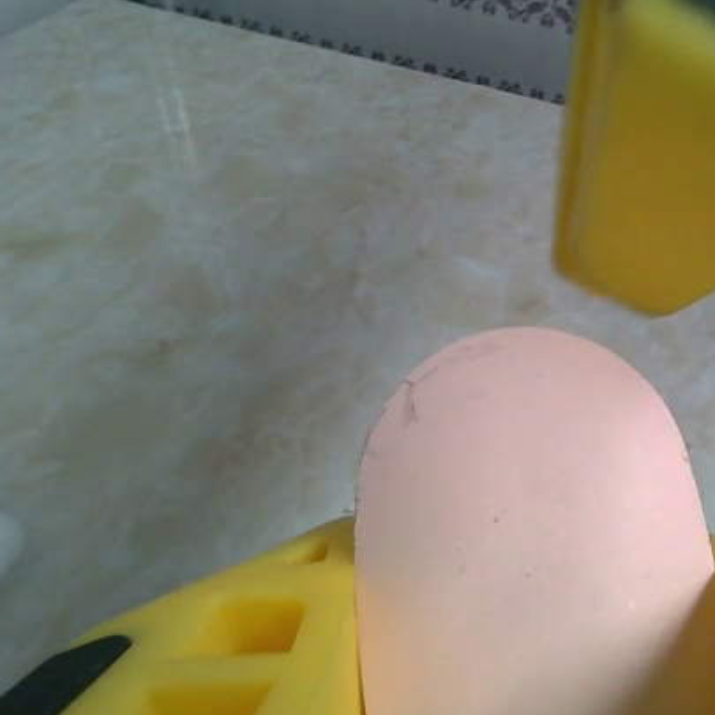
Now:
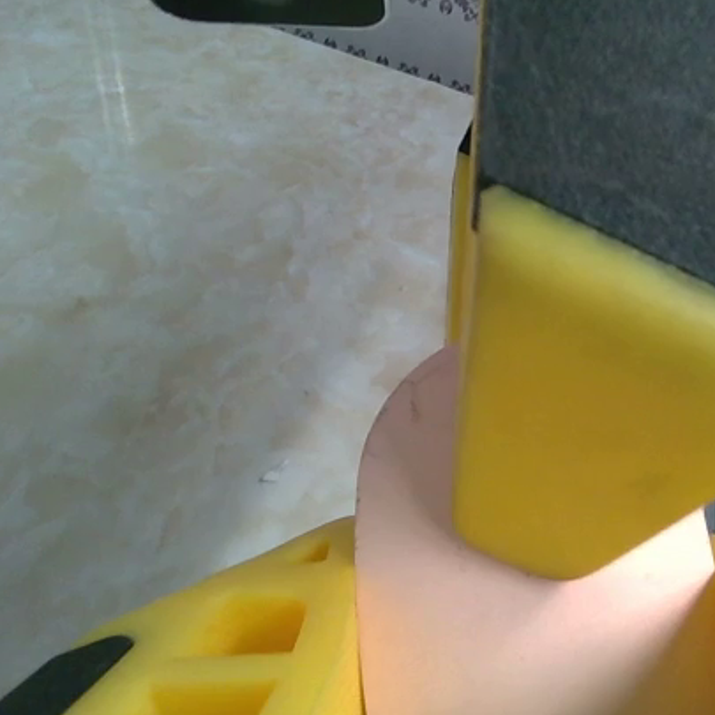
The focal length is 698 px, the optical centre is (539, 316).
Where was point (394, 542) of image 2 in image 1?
moved
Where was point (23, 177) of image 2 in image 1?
[103, 224]
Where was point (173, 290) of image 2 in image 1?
[249, 324]
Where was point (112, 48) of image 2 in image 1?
[172, 86]
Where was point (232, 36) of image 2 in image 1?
[283, 60]
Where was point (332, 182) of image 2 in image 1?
[392, 200]
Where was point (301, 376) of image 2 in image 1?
[377, 403]
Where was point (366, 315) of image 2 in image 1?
[435, 334]
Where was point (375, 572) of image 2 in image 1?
moved
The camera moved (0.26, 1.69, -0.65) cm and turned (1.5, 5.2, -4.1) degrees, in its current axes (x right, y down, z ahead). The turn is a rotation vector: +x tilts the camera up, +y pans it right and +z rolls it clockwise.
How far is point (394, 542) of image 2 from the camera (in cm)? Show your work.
Match in image 1: it moved, so can't triangulate
Depth by eye ≈ 7.5 cm
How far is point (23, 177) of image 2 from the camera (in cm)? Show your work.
Match in image 1: (103, 224)
Lens distortion: too large to triangulate
Depth by eye ≈ 43.6 cm
